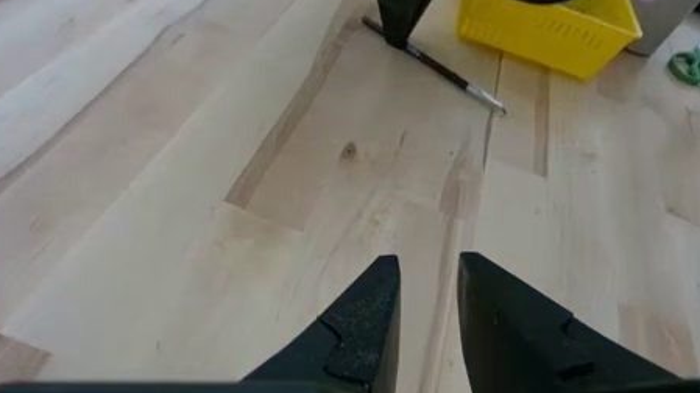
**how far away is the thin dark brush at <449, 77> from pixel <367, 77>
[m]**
0.066 metres

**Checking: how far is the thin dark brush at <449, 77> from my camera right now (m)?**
0.375 metres

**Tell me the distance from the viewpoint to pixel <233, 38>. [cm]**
35.0 centimetres

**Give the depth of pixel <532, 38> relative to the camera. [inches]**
15.8 inches

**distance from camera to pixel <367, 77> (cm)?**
35.5 centimetres

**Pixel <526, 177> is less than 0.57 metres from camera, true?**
Yes

